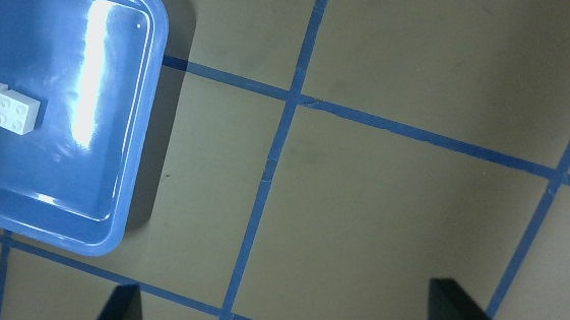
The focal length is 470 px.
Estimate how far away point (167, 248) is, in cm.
47.6
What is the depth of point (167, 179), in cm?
45.7
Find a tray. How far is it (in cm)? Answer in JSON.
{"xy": [72, 194], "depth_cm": 47.5}
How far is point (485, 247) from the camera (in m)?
0.43
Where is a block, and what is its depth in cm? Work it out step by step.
Location: (0, 104)
Opposite edges: (8, 130), (22, 94)
Size in pixels = √((22 - 8)² + (130 - 94)²) = 39 px
Actual size ≈ 3.7 cm
Distance = focal length · actual size / size in pixels = 470 · 3.7 / 39 = 44.6 cm
